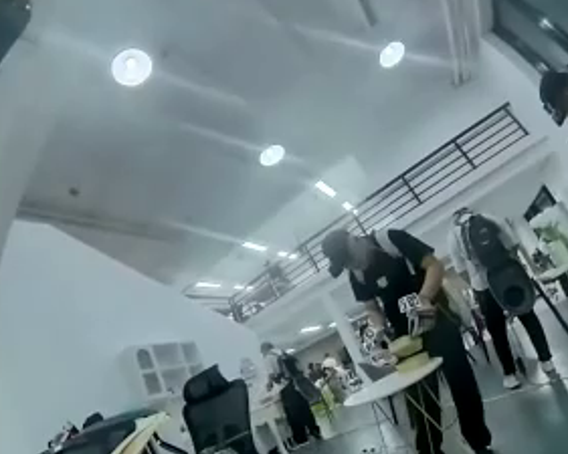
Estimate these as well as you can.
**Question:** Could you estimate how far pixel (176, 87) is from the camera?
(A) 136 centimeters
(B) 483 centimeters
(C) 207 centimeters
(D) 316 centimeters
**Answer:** (B) 483 centimeters

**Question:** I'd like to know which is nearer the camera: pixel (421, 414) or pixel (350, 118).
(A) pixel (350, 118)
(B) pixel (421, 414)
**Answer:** (B) pixel (421, 414)

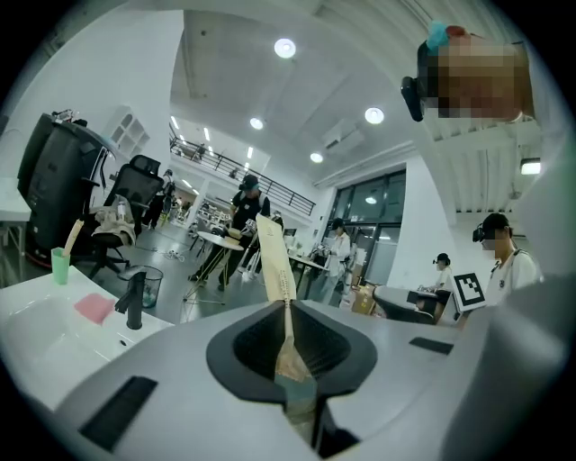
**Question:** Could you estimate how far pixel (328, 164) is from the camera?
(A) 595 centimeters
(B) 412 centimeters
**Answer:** (A) 595 centimeters

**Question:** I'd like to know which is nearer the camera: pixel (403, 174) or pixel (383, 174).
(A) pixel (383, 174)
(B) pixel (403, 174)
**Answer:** (B) pixel (403, 174)

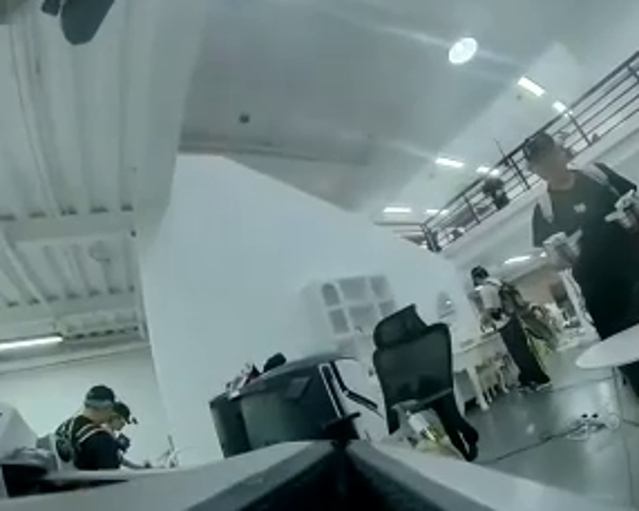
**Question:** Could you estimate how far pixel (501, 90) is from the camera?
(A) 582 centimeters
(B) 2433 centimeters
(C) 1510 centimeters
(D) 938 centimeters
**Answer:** (A) 582 centimeters

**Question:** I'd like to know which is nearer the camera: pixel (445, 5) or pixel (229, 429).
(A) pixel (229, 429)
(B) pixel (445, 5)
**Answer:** (A) pixel (229, 429)

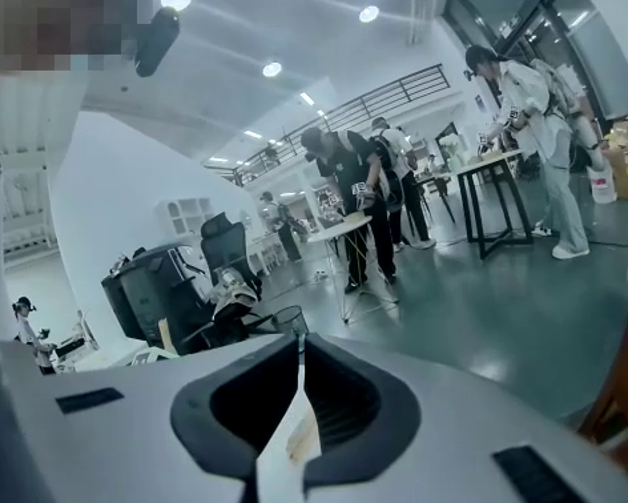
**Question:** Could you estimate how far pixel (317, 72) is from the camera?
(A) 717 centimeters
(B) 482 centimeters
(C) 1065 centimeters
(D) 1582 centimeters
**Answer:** (B) 482 centimeters

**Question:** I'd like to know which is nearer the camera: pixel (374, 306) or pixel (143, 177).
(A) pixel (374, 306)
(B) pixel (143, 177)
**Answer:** (A) pixel (374, 306)

